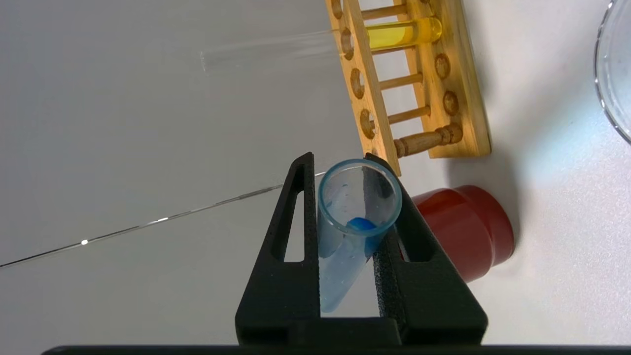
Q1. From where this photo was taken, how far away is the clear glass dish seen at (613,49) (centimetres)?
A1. 14.8 cm from the camera.

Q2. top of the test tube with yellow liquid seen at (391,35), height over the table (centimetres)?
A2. It reaches 6.8 cm.

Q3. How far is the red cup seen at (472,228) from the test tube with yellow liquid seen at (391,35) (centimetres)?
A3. The distance is about 15.2 cm.

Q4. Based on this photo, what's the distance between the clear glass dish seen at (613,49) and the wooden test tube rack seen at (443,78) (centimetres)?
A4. approx 11.1 cm

